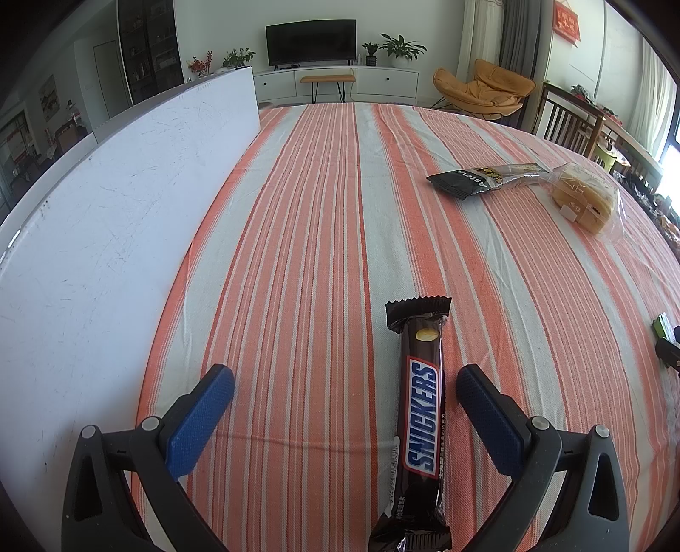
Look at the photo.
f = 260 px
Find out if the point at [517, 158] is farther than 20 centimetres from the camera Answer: Yes
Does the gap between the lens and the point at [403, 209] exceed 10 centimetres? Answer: Yes
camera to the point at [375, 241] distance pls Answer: Approximately 16.2 centimetres
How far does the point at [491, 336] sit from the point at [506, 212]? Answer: Approximately 13.0 centimetres
